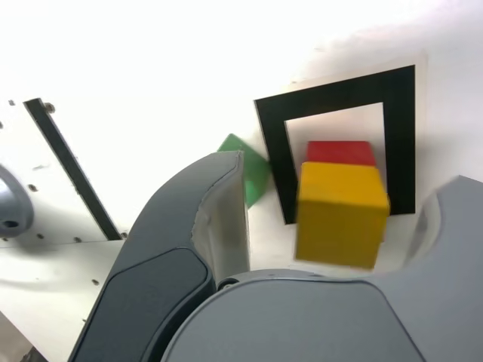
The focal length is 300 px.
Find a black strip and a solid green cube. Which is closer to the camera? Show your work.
Black strip: at (34, 105), depth: about 24.2 cm
Solid green cube: at (255, 165), depth: about 21.7 cm
Comparison: 21.7 < 24.2
Closer to the camera: solid green cube
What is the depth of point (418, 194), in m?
0.208
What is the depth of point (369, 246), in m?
0.145
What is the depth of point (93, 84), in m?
0.221
